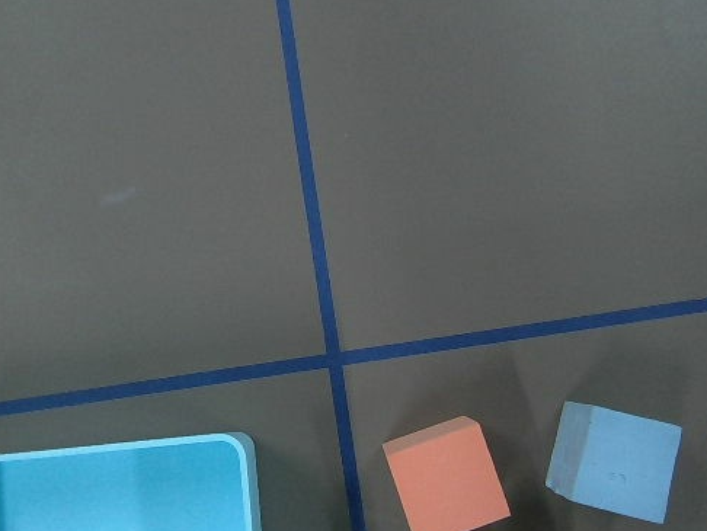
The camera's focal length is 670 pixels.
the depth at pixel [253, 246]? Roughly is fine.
Depth: 50 cm.
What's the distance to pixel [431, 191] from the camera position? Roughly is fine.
It's roughly 50 cm from the lens.
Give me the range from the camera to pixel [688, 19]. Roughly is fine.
52 cm or so.
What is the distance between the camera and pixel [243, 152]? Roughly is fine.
51 cm or so.
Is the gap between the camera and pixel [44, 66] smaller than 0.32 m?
No.
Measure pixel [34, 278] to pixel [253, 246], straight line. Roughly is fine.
I'd say 16 cm.
